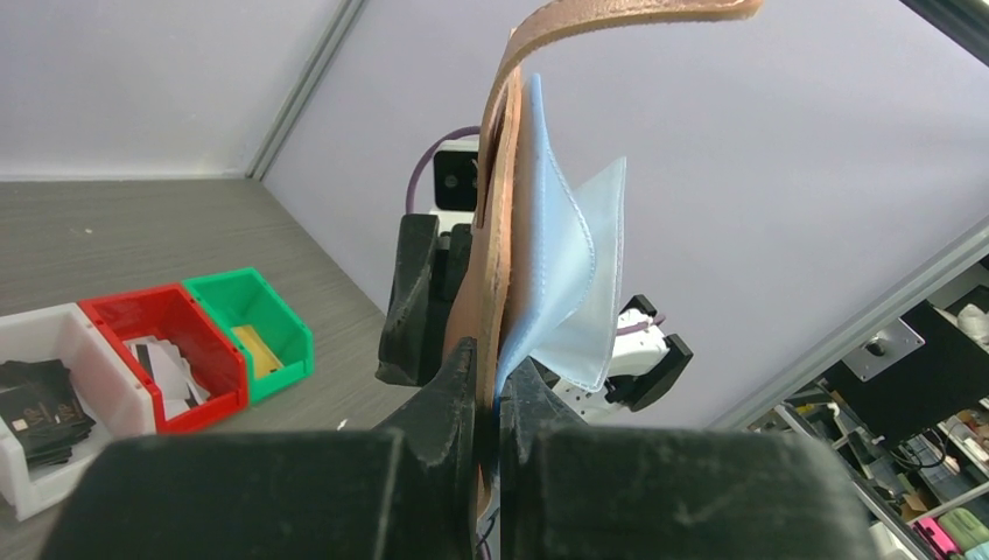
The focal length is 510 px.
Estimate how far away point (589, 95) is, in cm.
84.6
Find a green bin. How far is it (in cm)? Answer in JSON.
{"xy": [242, 303], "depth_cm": 76.1}
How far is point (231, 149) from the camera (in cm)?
100.1
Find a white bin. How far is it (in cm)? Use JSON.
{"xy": [49, 333], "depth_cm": 53.4}
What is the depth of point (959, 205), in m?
0.701
